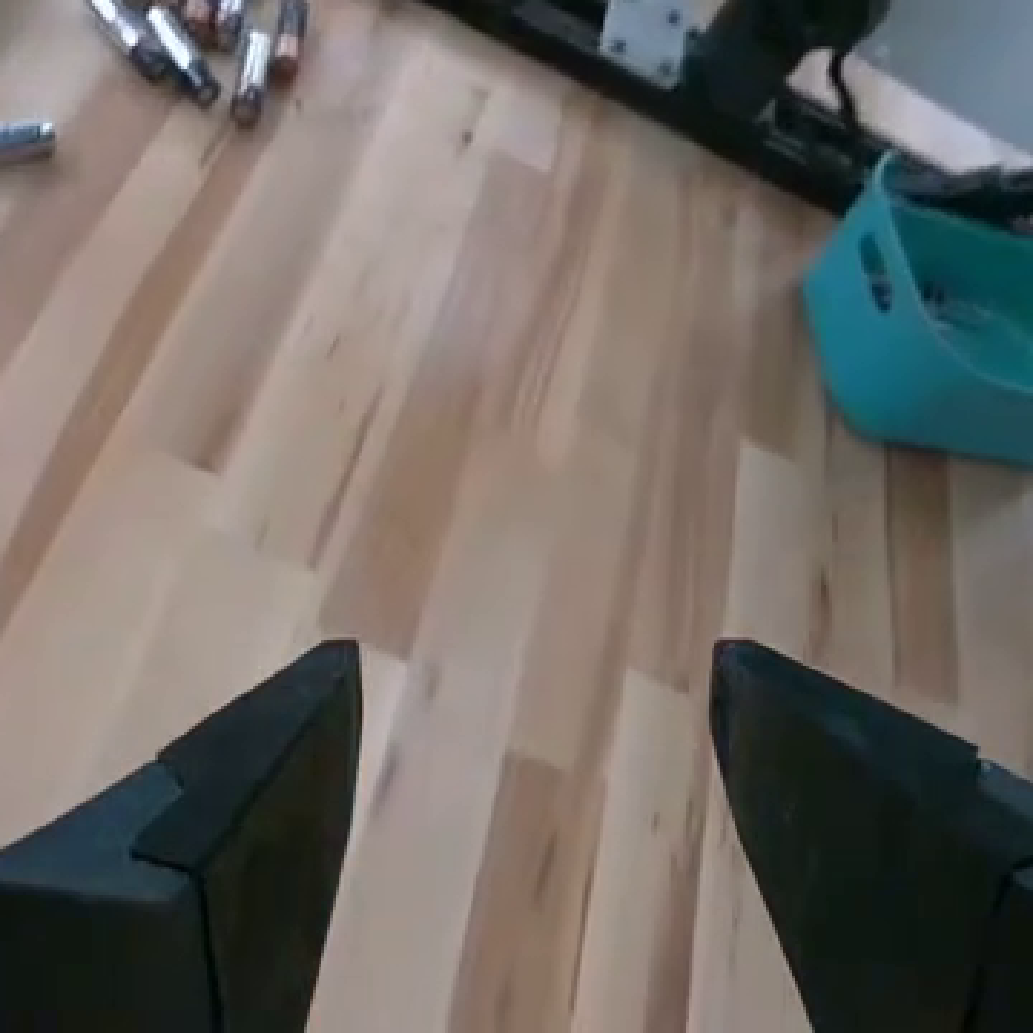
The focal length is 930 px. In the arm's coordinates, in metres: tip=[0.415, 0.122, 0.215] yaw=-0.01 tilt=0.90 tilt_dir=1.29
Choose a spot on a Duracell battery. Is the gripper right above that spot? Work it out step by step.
Duracell battery: pixel (259, 44)
Where the gripper would land: (275, 909)
Offset right in the picture: about -0.050 m
Offset up in the picture: about 0.385 m
Picture right, in the arm's axes = (cos(yaw), sin(yaw)) = (cos(-0.01), sin(-0.01)) = (1.000, -0.010)
Picture up, in the arm's axes = (-sin(yaw), cos(yaw)) = (0.010, 1.000)
Move = offset right * picture right + offset up * picture up = -0.050 * (1.000, -0.010) + 0.385 * (0.010, 1.000) = (-0.046, 0.386) m
Target = tip + move = (0.415, 0.122) + (-0.046, 0.386) = (0.369, 0.508) m
Distance to move = sqrt((-0.046)^2 + 0.386^2) = 0.389 m
Lined up (within 0.02 m)? 0.389 >= 0.02, so no
